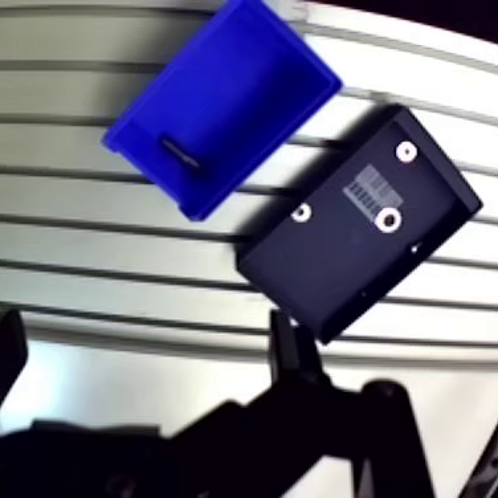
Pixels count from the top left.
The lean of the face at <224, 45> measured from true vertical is 87 degrees.
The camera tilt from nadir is 24 degrees.
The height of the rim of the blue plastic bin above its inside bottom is 7.1 centimetres.
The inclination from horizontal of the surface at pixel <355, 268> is 1 degree.
